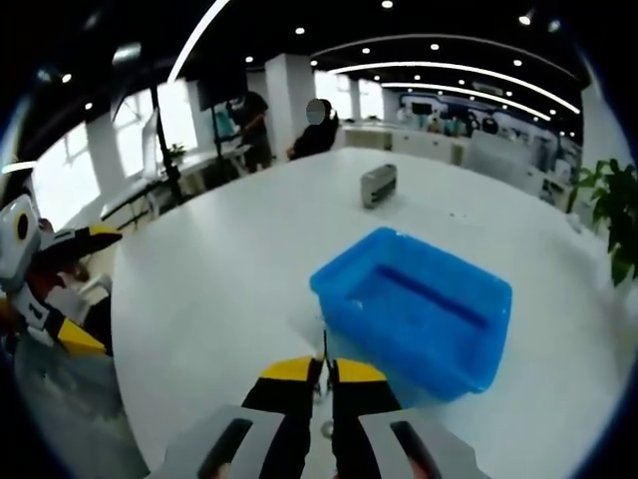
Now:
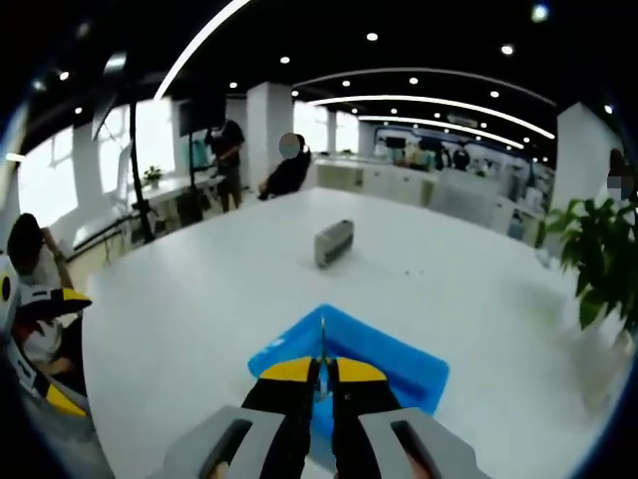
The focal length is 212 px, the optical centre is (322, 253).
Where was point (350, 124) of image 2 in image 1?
[373, 91]
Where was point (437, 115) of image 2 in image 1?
[461, 82]
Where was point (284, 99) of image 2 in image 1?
[304, 68]
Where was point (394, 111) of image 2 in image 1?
[417, 77]
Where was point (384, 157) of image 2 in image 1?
[411, 123]
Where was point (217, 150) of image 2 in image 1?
[240, 121]
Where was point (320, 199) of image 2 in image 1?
[354, 155]
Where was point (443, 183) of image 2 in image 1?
[472, 147]
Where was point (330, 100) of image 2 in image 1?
[351, 68]
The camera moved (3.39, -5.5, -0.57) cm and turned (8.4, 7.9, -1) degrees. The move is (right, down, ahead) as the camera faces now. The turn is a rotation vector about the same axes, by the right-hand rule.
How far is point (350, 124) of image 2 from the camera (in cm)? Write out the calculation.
In image 1: (373, 91)
Lens distortion: too large to triangulate
Depth ≈ 520.8 cm
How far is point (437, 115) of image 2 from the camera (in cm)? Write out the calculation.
In image 1: (461, 82)
Lens distortion: too large to triangulate
Depth ≈ 391.3 cm
